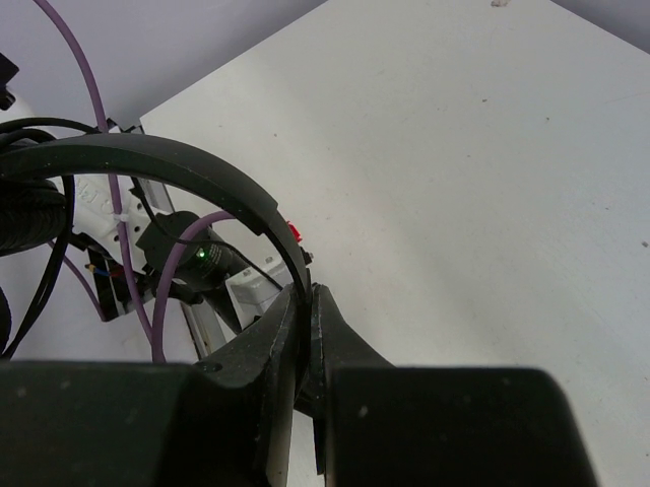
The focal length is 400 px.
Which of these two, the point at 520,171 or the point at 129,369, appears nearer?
the point at 129,369

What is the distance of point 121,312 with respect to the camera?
591 millimetres

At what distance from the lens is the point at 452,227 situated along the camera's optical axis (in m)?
0.510

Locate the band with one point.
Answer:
[193,167]

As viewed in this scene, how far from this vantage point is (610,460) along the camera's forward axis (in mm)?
365

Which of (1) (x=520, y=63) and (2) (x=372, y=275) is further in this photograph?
(1) (x=520, y=63)

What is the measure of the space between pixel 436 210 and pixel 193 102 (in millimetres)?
526

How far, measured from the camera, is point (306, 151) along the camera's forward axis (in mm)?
635

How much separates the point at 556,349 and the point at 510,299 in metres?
0.068

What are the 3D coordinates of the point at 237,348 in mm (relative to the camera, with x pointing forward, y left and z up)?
(85, 19, -21)

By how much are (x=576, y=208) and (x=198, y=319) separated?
0.508m

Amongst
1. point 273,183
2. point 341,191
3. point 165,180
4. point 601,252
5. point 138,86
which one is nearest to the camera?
point 165,180

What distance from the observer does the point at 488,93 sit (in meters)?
0.588

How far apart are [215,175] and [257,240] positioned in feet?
1.552

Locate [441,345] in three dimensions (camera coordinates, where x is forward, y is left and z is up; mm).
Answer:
(451, -132, -109)

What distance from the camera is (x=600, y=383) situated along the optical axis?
0.393m

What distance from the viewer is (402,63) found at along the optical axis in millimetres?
663

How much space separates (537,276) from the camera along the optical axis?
455 mm
